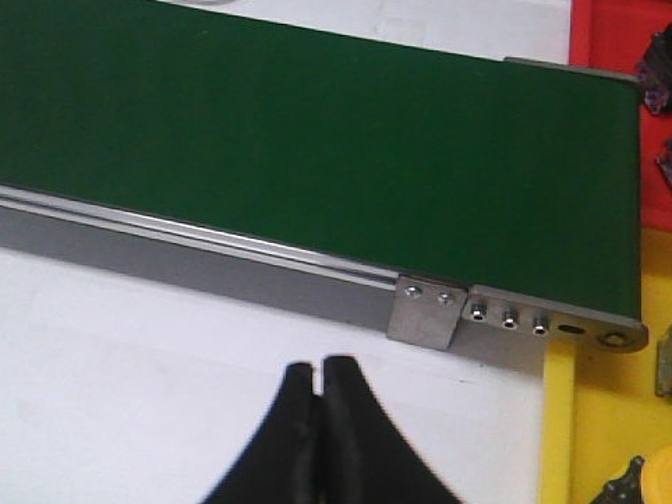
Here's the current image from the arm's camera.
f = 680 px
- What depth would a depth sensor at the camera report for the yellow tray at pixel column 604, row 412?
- Around 35.3 cm
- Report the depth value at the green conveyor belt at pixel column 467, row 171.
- Around 35.3 cm
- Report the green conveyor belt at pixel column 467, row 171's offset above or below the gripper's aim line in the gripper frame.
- Down by 2.7 cm
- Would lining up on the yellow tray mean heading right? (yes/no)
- Yes
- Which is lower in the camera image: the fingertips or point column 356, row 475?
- Point column 356, row 475
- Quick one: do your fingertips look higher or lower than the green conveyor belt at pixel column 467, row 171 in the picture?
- Lower
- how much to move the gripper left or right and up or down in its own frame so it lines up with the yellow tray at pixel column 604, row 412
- Right by 14.2 cm, then down by 14.2 cm
